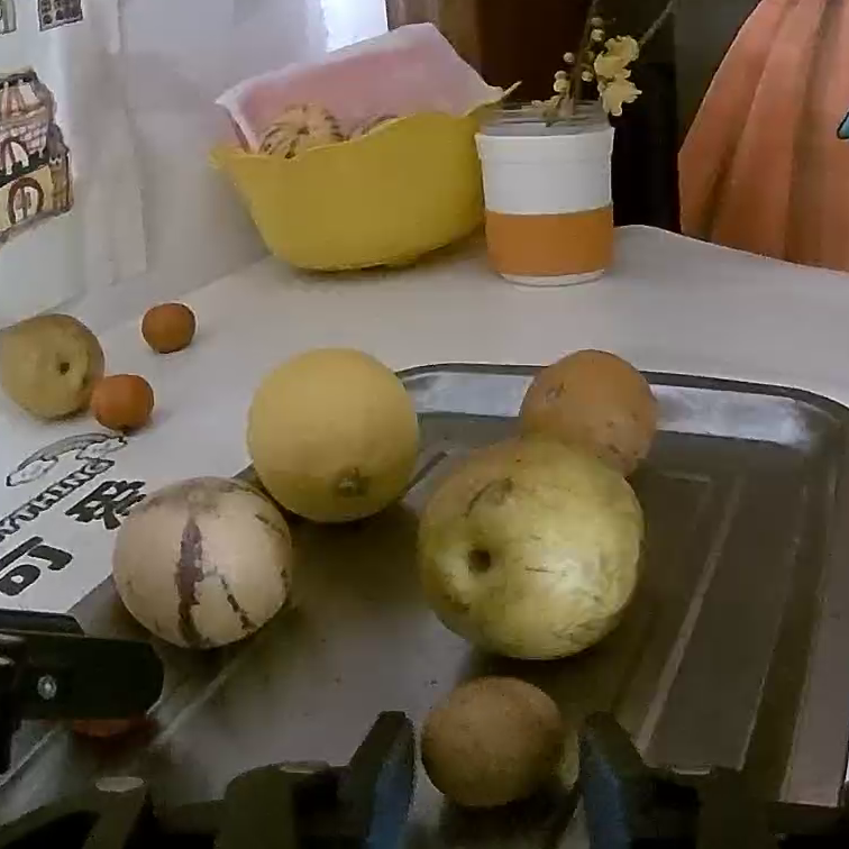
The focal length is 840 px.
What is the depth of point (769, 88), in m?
0.670
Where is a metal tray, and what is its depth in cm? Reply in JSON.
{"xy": [756, 475], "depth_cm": 27.4}
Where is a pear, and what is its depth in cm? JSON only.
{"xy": [530, 546], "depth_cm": 17.6}
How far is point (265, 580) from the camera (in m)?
0.213
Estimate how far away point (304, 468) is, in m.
0.249
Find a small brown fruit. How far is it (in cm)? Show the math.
Position in the image: (492, 739)
Opposite edges: (473, 680), (514, 802)
Apparent size = sqrt((514 - 473)**2 + (802 - 680)**2) = 129 px
Actual size ~ 2.5 cm
Distance = focal length * actual size / apparent size = 840 * 2.5 / 129 = 16.3 cm
